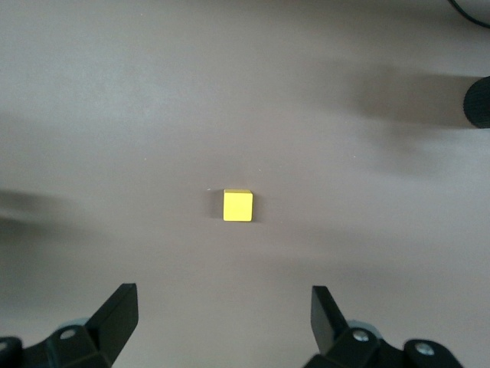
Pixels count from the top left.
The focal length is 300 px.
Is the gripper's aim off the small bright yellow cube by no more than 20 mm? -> Yes.
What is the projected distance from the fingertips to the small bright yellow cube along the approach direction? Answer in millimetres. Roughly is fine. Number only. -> 357
